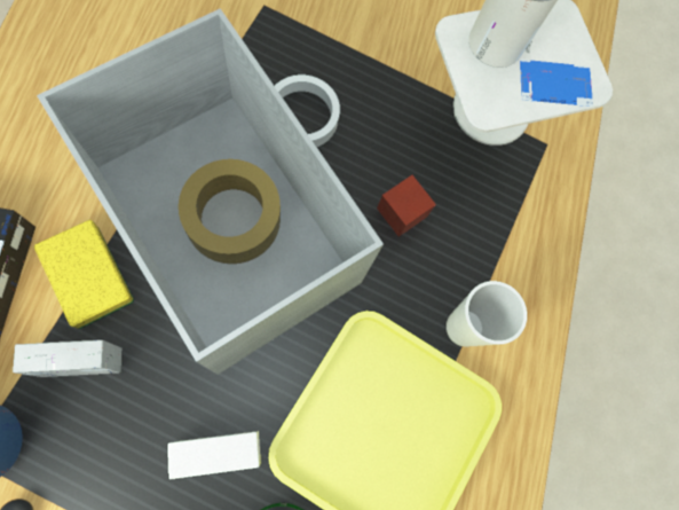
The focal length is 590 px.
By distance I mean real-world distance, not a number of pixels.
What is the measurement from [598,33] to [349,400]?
2.088 ft

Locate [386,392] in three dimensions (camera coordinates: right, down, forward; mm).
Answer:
(55, 160, 684)

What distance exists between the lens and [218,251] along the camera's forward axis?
66.1cm

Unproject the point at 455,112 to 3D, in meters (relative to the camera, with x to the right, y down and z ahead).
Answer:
(0.156, -0.191, 0.787)

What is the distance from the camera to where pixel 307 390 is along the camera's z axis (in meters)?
0.66

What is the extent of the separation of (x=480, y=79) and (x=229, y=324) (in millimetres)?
407

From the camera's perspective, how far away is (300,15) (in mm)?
812

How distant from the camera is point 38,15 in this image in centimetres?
77.5

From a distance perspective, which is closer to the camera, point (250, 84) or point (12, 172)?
point (250, 84)

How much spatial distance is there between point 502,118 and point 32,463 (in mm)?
638

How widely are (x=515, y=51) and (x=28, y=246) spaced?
0.60m

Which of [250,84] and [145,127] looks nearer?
[250,84]

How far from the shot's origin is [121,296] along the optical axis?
66.3 cm

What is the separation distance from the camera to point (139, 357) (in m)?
0.67

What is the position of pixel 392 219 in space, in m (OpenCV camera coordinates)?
(0.065, -0.044, 0.722)

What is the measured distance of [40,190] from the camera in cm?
71.4

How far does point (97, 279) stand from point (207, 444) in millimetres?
225

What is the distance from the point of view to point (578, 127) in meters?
0.80

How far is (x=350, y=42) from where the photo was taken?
807 millimetres

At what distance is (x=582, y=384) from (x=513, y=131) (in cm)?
91.8
